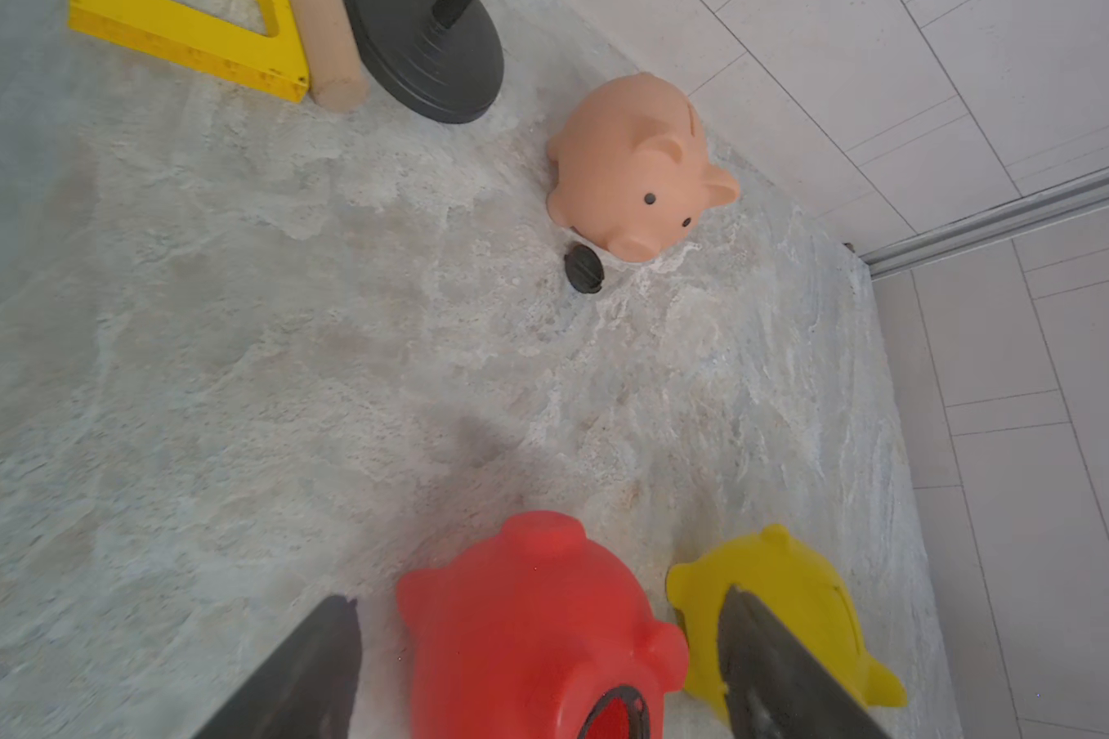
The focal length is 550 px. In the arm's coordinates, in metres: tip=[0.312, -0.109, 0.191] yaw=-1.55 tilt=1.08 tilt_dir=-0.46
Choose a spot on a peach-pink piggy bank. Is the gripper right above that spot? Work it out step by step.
Peach-pink piggy bank: pixel (640, 167)
Going straight down, the gripper lands at: (253, 590)
Gap right in the picture ≈ 0.151 m
Gap up in the picture ≈ 0.213 m
Picture right, in the arm's axes = (cos(yaw), sin(yaw)) = (cos(-1.55), sin(-1.55)) = (0.021, -1.000)
Picture up, in the arm's axes = (-sin(yaw), cos(yaw)) = (1.000, 0.021)
Move = gap right · picture right + gap up · picture up = 0.151 · (0.021, -1.000) + 0.213 · (1.000, 0.021) = (0.216, -0.147) m
Goal = tip + move = (0.312, -0.109) + (0.216, -0.147) = (0.528, -0.256) m
Length of the move = √(0.216² + (-0.147)²) = 0.261 m
Lined up (within 0.02 m)? 0.261 ≥ 0.02, so no
